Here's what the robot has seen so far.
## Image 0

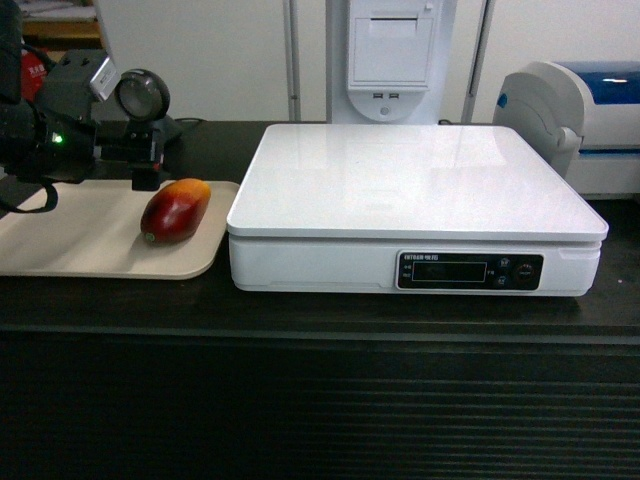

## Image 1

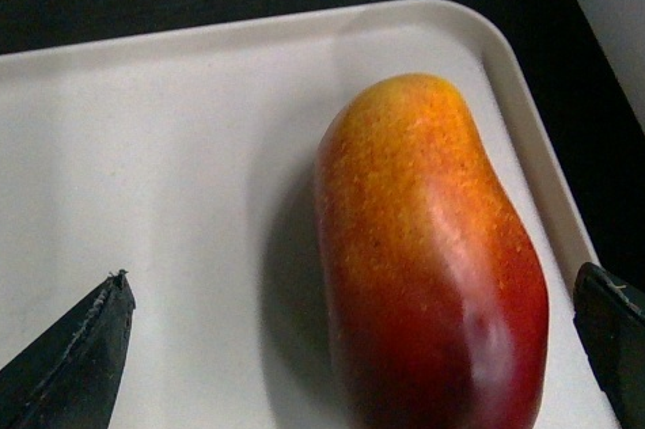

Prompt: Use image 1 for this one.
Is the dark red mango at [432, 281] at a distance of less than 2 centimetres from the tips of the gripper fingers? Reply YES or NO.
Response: NO

